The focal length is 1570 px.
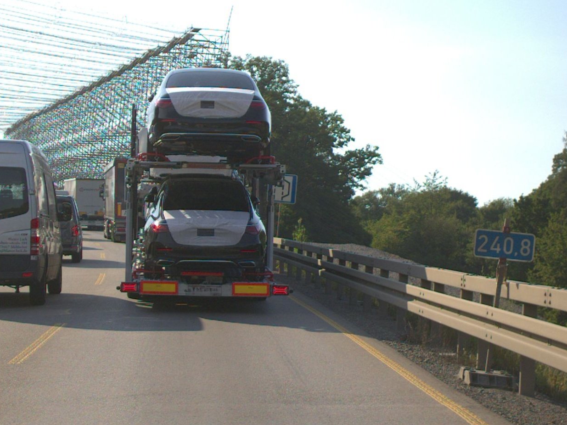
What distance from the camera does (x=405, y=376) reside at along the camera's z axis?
48.4 ft

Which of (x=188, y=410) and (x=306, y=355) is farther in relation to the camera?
(x=306, y=355)

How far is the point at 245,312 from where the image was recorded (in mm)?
24104

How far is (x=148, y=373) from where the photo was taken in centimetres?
1469

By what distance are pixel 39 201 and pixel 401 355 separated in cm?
841

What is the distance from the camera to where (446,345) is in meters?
18.5

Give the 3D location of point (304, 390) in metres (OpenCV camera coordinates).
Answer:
(0.18, 1.51, 13.47)

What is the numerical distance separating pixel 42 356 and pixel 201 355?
1672 millimetres

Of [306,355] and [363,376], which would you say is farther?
[306,355]

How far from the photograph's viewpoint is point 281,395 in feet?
42.6

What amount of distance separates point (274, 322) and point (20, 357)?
21.0 ft

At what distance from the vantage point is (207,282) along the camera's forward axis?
25117 millimetres

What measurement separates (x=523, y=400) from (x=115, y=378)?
11.9 feet

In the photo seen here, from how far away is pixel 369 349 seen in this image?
58.2 ft

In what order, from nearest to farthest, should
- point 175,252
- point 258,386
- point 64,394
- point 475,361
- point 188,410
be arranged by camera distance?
point 188,410, point 64,394, point 258,386, point 475,361, point 175,252

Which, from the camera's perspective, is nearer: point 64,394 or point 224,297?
point 64,394

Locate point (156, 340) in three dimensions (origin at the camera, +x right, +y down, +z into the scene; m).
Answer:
(-1.50, 1.50, 18.56)

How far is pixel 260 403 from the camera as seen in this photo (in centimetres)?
1245

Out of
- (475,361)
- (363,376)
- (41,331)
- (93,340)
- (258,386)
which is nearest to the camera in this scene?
(258,386)

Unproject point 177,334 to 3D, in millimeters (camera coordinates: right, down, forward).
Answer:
(-1303, 1493, 19315)

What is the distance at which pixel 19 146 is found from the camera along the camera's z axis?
2396 centimetres

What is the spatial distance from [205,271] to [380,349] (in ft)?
24.6

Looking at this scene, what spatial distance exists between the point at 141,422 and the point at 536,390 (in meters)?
3.99
